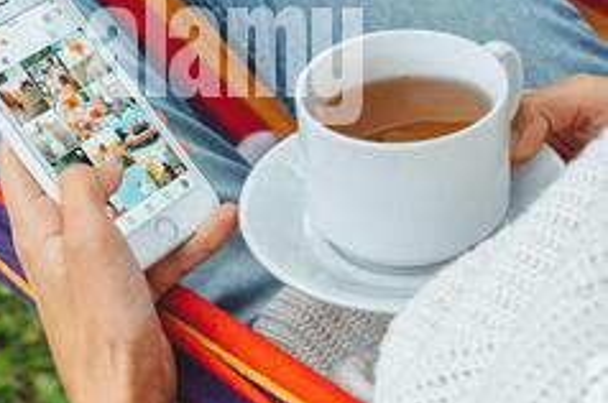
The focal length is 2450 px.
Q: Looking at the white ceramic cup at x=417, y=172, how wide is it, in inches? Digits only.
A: 3
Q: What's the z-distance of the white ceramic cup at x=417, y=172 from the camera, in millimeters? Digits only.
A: 943
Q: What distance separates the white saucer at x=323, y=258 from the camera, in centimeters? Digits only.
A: 99
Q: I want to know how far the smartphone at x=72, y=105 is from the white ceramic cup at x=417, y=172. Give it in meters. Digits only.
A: 0.18
